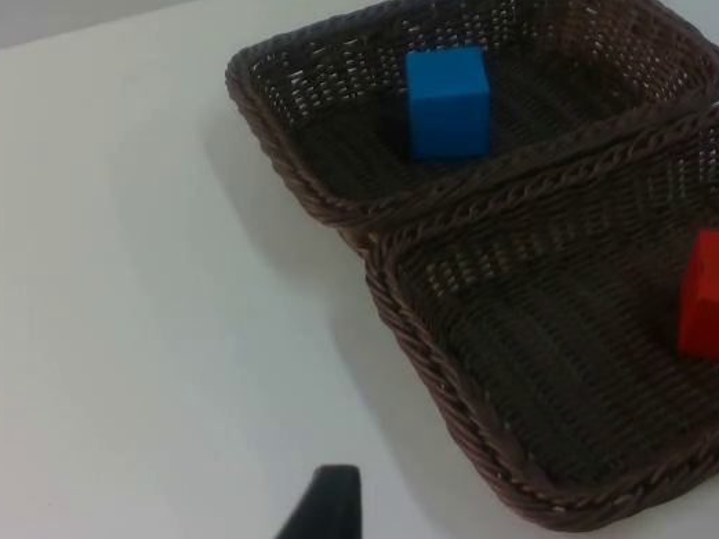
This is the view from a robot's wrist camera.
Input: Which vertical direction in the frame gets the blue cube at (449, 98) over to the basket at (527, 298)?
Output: down
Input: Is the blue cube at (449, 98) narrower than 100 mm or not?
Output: yes
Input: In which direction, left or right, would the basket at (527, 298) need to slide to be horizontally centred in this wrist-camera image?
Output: left
